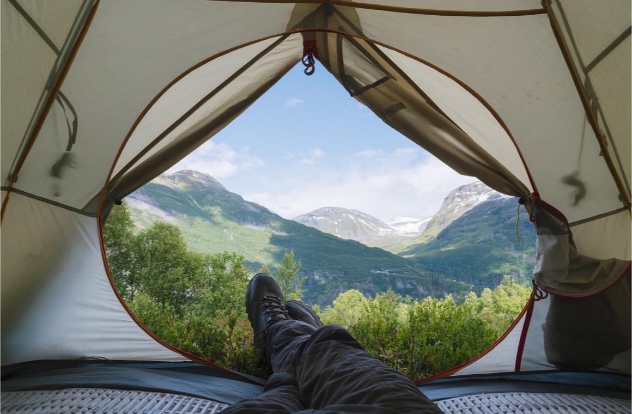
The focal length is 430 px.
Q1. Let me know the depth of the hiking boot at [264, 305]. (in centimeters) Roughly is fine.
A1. 146

